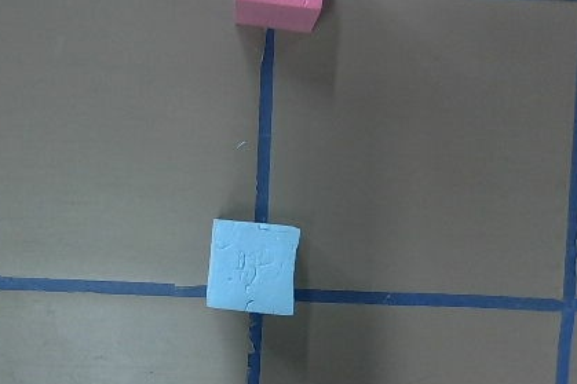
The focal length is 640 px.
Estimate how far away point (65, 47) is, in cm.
48.2
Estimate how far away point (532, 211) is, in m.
0.487
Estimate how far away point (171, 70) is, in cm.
48.3
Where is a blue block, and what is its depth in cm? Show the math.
Position in the image: (251, 252)
Edges: (248, 312), (257, 223)
Apparent span = √((257 - 248)² + (312 - 223)²) = 89 px
Physical span ≈ 6.0 cm
Depth = focal length × physical span / apparent span = 640 × 6.0 / 89 = 43.1 cm
